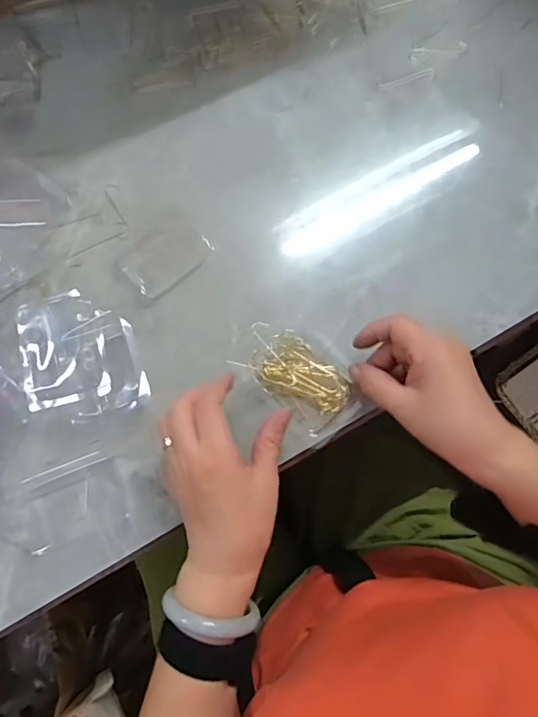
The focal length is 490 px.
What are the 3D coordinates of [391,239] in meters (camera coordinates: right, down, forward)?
(0.113, -0.109, 0.455)

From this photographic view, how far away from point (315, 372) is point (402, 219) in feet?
0.577

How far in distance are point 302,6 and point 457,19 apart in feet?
0.560

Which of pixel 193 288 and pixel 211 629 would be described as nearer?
pixel 211 629

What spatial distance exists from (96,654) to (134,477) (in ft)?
1.465

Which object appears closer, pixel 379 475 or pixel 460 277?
pixel 460 277

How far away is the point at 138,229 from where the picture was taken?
0.472 meters

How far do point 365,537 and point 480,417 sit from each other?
0.878 ft

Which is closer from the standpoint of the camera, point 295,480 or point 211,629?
point 211,629

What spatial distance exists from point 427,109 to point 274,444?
38.1 cm

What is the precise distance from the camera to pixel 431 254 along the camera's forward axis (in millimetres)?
455

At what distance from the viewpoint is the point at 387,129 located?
19.57 inches

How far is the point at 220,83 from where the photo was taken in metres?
0.519

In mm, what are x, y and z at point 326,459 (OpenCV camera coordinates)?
(71, 125, 613)

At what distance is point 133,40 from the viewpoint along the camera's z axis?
543mm

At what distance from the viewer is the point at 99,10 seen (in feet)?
1.809

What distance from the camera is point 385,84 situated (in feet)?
1.694

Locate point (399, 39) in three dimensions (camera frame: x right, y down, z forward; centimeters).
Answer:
(14.1, -34.6, 53.4)

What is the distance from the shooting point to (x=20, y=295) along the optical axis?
45.3 centimetres

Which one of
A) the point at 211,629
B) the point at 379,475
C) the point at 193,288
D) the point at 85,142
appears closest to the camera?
the point at 211,629

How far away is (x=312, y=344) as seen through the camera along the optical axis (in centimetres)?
42.3

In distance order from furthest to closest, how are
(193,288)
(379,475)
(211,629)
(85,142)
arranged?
(379,475) → (85,142) → (193,288) → (211,629)

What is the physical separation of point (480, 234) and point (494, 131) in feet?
0.363
